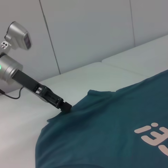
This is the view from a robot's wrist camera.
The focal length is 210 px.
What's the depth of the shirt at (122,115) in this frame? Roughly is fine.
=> 48 cm
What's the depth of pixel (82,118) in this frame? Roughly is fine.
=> 51 cm
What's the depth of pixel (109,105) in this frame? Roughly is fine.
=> 54 cm
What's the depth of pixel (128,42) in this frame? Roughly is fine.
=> 100 cm
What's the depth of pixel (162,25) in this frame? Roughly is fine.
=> 105 cm
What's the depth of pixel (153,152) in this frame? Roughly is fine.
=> 36 cm
